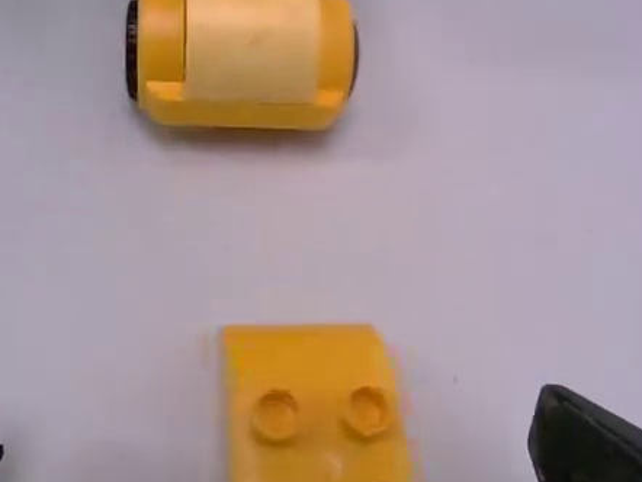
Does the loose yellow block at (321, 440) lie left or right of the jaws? Right.
